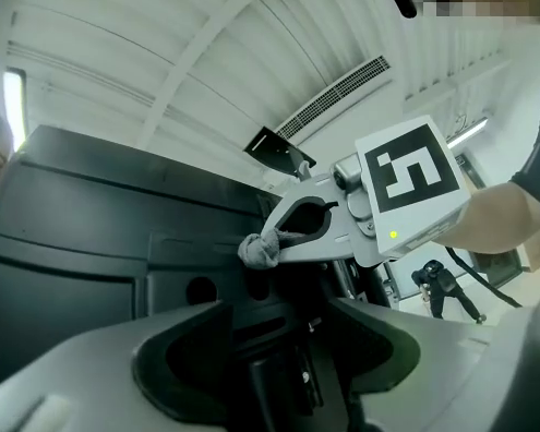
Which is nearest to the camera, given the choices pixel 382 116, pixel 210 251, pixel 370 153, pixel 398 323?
pixel 398 323

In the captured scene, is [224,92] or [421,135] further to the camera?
[224,92]

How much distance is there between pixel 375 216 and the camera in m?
0.10

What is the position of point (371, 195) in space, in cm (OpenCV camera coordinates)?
(7.1, -1.5, 10.3)

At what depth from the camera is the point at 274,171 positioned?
1.80 meters

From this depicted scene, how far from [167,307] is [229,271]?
0.07 metres

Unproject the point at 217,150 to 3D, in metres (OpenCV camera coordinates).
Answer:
(-0.568, -0.712, 1.688)

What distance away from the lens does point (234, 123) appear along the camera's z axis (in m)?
1.47

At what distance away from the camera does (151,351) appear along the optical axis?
0.117ft

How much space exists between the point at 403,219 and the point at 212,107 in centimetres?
163.7

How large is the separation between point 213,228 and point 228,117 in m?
1.48

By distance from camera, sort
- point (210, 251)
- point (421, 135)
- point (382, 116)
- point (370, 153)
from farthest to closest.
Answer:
point (382, 116) → point (210, 251) → point (370, 153) → point (421, 135)

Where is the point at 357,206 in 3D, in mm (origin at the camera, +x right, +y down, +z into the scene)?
(71, -8, 124)

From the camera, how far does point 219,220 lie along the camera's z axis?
0.996ft

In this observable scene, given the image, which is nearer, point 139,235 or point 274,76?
point 139,235

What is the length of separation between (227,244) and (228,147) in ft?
5.73

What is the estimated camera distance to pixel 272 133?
460mm

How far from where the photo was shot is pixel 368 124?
1.38 m

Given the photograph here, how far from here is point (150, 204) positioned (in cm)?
23.1

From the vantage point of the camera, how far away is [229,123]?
4.780 feet

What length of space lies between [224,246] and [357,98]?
1617 millimetres

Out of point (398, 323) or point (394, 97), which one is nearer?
point (398, 323)

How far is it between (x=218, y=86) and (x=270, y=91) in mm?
433
